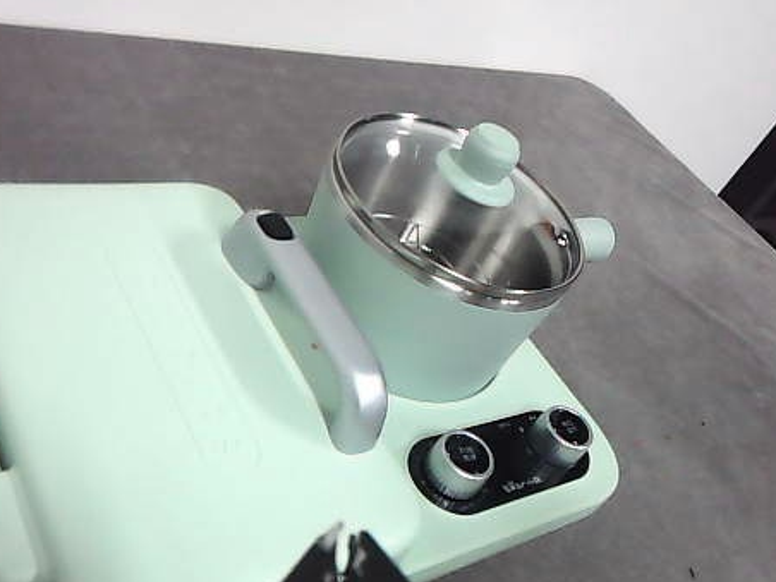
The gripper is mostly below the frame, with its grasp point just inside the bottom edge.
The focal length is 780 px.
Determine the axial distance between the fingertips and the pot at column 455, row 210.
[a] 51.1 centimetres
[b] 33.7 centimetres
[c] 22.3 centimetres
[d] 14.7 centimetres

b

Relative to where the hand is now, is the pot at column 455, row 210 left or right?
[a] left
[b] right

b

